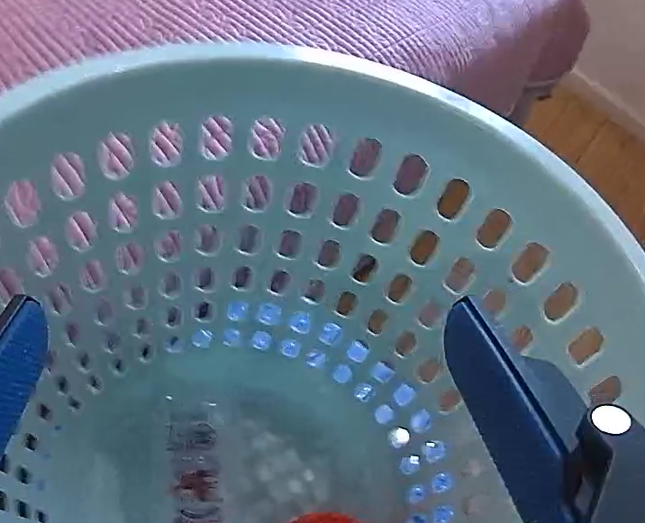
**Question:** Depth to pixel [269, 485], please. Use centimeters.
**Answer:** It's roughly 25.8 centimeters from the lens.

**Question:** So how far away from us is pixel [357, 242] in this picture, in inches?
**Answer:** Roughly 9.8 inches from the viewpoint.

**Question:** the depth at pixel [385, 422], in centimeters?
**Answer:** Estimated at 28.1 centimeters.

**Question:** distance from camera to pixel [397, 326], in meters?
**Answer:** That's 0.264 meters.

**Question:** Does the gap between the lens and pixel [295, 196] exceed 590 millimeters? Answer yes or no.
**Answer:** No

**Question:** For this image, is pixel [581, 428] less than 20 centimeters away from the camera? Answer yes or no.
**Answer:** Yes

